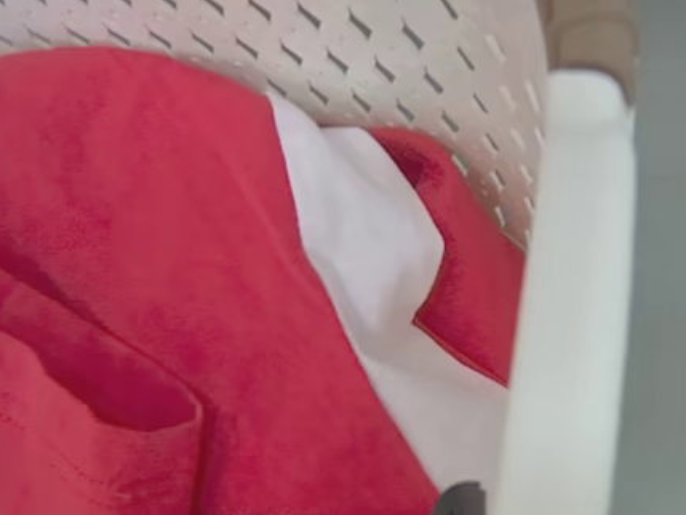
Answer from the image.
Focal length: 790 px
How far does the surface at (x=384, y=234) lie from the point of view of this shot (centimetres)? Digits only.
16.5
How far away from the viewer does the surface at (x=136, y=503) sit (centimetres)? Digits only.
17.4
What's the camera depth reading for the surface at (x=143, y=376) (centimetres)? Digits only.
18.9
Does the surface at (x=127, y=461) lie beyond 8 centimetres of the camera? (Y/N)
Y
What's the 3D distance the surface at (x=384, y=234) to the surface at (x=133, y=319) (centimetres)? Digits only.
6.8
